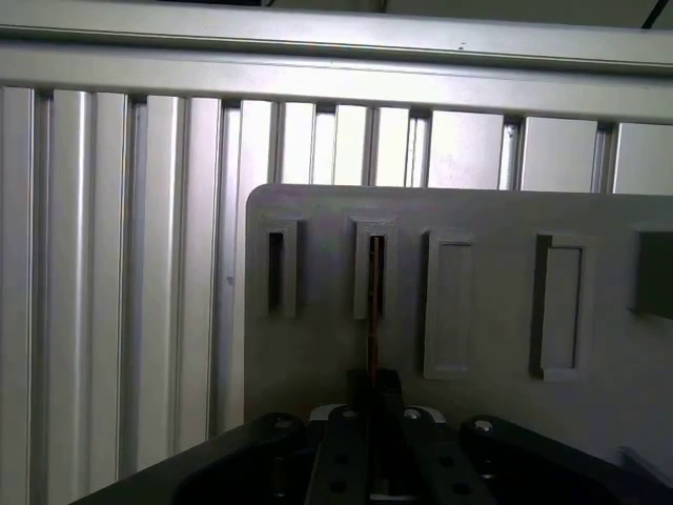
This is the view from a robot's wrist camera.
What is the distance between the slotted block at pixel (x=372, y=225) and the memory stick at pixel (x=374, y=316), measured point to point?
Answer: 3.7 cm
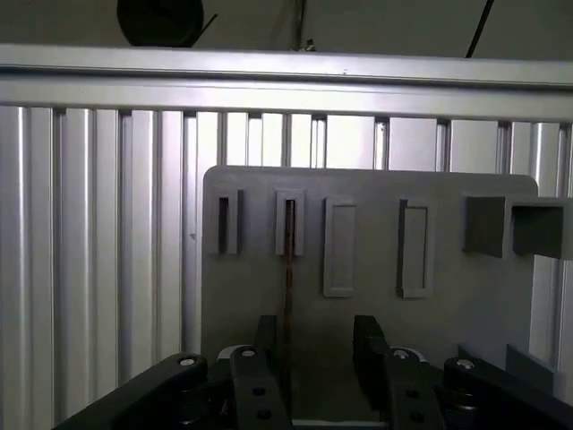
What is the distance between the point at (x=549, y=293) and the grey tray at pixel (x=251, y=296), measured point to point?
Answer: 19.3 cm
